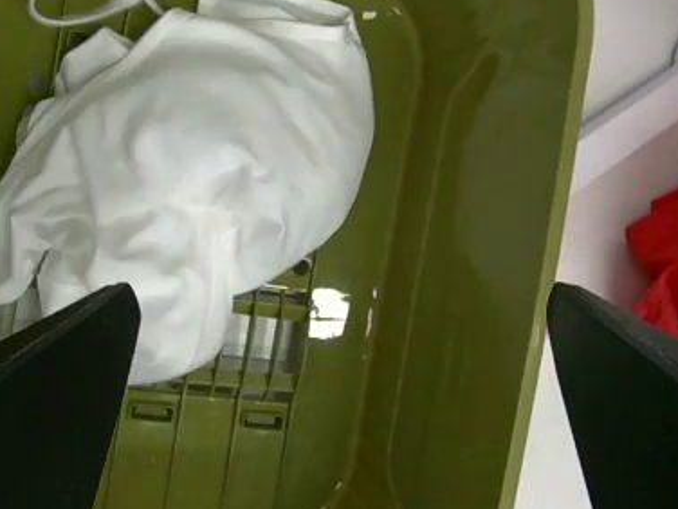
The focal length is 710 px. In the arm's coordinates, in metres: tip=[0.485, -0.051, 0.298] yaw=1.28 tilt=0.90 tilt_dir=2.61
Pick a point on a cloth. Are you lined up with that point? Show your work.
Cloth: at (193, 157)
Going straight down, the gripper lands at: (224, 238)
Gap right in the image: about -0.015 m
Gap up in the image: about 0.040 m
Image right, in the arm's axes = (cos(yaw), sin(yaw)) = (cos(1.28), sin(1.28)) = (0.287, 0.958)
Image up, in the arm's axes = (-sin(yaw), cos(yaw)) = (-0.958, 0.287)
Move = gap right * image right + gap up * image up = -0.015 * (0.287, 0.958) + 0.040 * (-0.958, 0.287) = (-0.043, -0.003) m
Goal = tip + move = (0.485, -0.051) + (-0.043, -0.003) = (0.442, -0.054) m
Length of the move = sqrt((-0.043)^2 + (-0.003)^2) = 0.043 m
Lined up (within 0.02 m)? 0.043 >= 0.02, so no
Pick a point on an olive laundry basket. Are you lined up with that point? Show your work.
Olive laundry basket: at (314, 486)
Going straight down, the gripper lands at: (224, 238)
Gap right in the image: about 0.059 m
Gap up in the image: about -0.154 m
Image right, in the arm's axes = (cos(yaw), sin(yaw)) = (cos(1.28), sin(1.28)) = (0.287, 0.958)
Image up, in the arm's axes = (-sin(yaw), cos(yaw)) = (-0.958, 0.287)
Move = gap right * image right + gap up * image up = 0.059 * (0.287, 0.958) + (-0.154) * (-0.958, 0.287) = (0.164, 0.012) m
Goal = tip + move = (0.485, -0.051) + (0.164, 0.012) = (0.649, -0.039) m
Length of the move = sqrt(0.164^2 + 0.012^2) = 0.164 m
Lined up (within 0.02 m)? 0.164 >= 0.02, so no
